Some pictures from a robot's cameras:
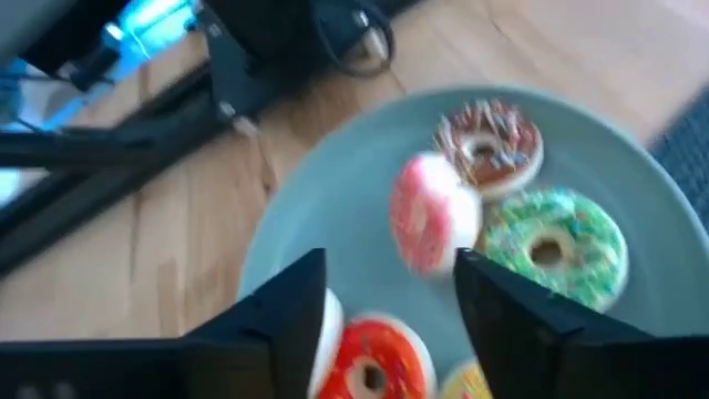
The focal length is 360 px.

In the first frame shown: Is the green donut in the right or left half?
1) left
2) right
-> 2
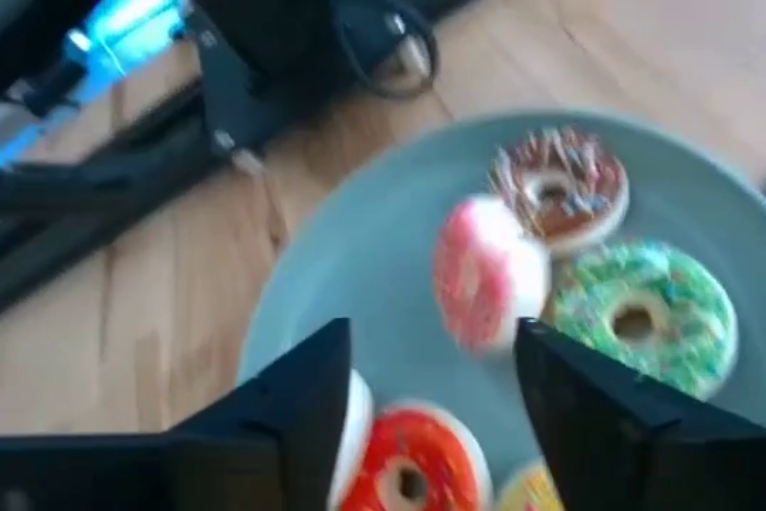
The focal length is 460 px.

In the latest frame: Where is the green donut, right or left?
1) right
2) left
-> 1
